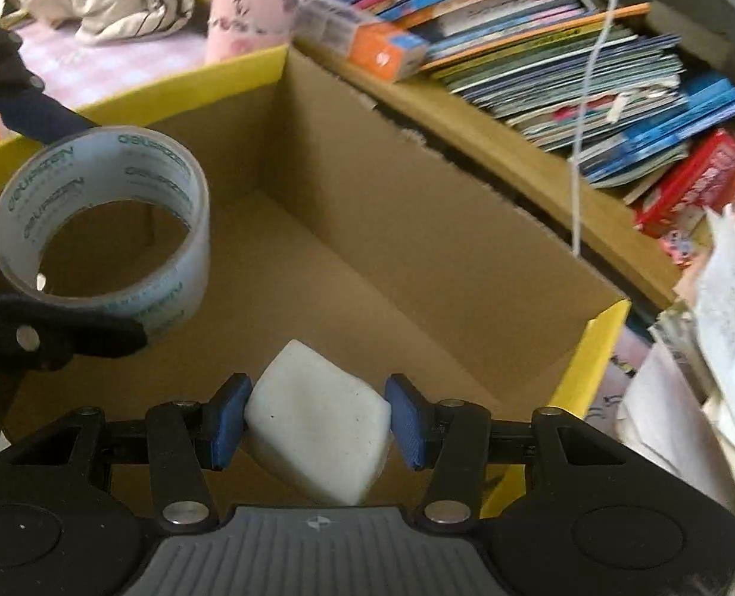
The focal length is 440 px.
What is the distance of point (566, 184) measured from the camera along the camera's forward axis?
0.393 m

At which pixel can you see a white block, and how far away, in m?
(319, 432), 0.128 m

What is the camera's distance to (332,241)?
0.301 m

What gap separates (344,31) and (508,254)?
319 millimetres

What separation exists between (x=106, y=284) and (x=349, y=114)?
0.596ft

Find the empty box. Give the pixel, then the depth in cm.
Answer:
[426,262], 25.5 cm

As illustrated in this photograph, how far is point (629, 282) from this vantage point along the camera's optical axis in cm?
38.6

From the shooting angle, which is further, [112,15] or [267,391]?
[112,15]

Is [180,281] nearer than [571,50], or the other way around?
[180,281]

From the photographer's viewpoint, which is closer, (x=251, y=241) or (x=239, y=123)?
(x=239, y=123)

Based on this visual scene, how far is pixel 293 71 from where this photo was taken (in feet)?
0.791

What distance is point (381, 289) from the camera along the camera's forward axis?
0.294m

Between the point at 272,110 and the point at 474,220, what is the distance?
0.486 ft

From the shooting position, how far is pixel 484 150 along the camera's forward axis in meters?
0.382

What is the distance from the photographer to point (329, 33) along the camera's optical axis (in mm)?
405

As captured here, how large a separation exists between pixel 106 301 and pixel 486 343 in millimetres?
205

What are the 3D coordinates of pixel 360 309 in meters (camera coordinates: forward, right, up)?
(0.288, -0.005, -0.007)

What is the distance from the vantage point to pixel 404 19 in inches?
16.20

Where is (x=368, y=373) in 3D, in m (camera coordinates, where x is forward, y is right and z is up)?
(0.264, 0.001, -0.045)
